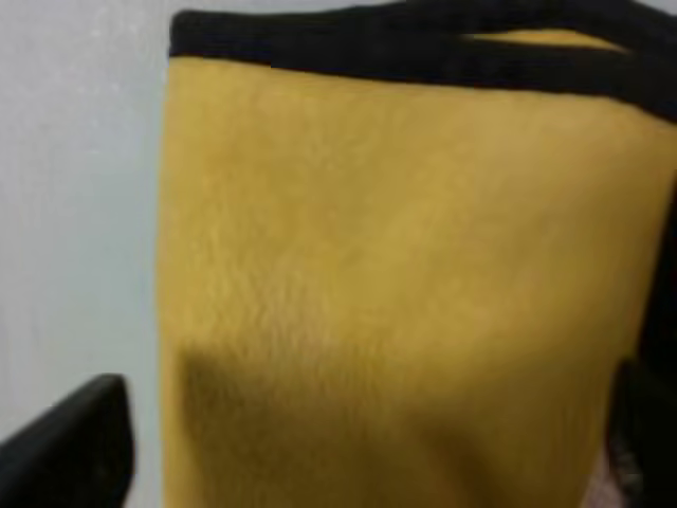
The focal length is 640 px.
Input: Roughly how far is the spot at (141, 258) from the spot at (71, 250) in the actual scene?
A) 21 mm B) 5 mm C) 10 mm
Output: A
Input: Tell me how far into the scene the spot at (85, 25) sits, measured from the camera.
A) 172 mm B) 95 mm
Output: A
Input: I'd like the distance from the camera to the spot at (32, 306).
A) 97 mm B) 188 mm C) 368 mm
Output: B
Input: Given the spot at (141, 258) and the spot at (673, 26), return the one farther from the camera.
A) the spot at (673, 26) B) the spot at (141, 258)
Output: B
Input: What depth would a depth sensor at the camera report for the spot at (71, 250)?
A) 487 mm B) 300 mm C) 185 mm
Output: C
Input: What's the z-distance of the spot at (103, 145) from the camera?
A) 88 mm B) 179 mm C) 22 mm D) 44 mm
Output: B
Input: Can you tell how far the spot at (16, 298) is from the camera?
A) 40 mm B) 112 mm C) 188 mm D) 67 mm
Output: C
